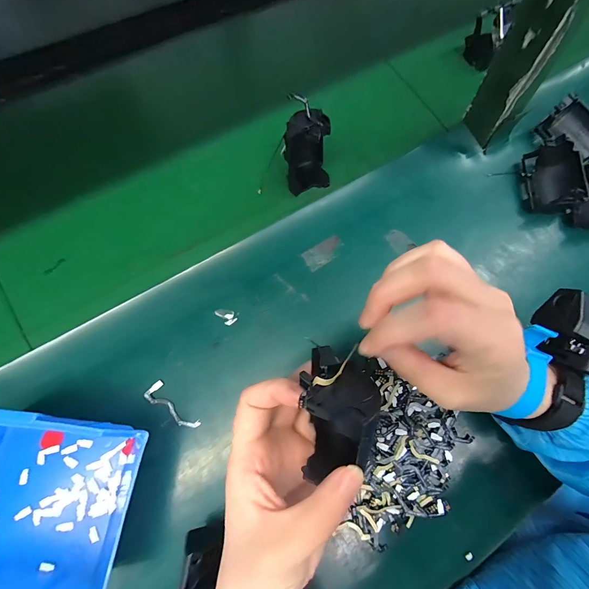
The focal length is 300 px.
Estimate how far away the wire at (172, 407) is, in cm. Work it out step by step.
Edges: (153, 383), (195, 428)
Actual span ~ 5.4 cm
Apparent span = sqrt((195 - 153)**2 + (428 - 383)**2) = 62 px
Distance = focal length * actual span / apparent span = 300 * 5.4 / 62 = 26.1 cm
